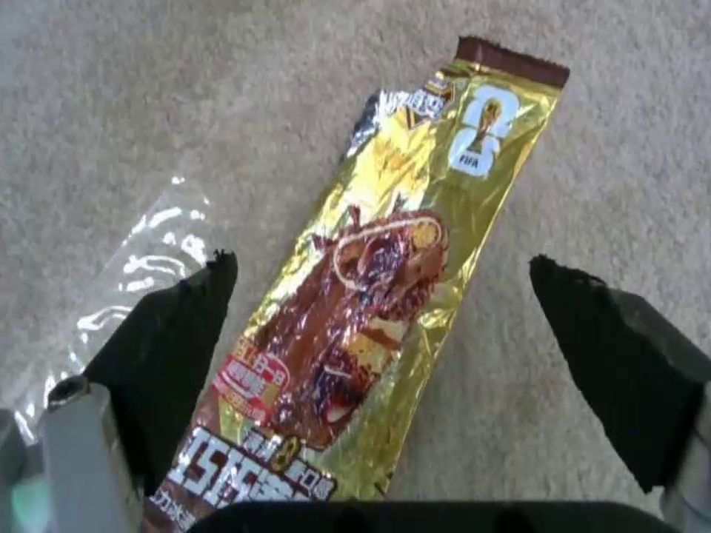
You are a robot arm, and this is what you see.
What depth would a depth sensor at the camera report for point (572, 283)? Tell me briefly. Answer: Close to 10.2 cm.
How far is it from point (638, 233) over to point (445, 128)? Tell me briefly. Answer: Estimated: 9.8 cm.
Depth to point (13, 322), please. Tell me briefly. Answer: Somewhere near 16.6 cm.
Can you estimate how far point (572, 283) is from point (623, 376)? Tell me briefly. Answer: Looks like 2.4 cm.
